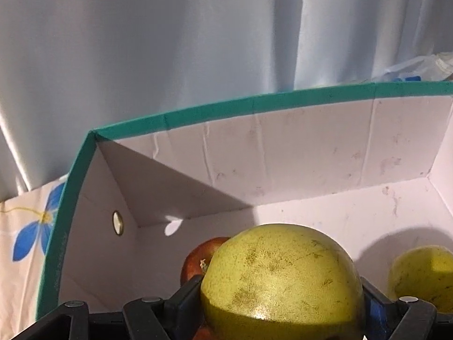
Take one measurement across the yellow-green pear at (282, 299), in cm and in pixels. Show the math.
Actual span ≈ 5.5 cm
Edges: (201, 303), (363, 297)
Span in pixels = √((363 − 201)² + (303 − 297)²) = 162 px
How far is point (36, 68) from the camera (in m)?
0.25
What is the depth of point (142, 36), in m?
0.30
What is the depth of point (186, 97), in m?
0.38
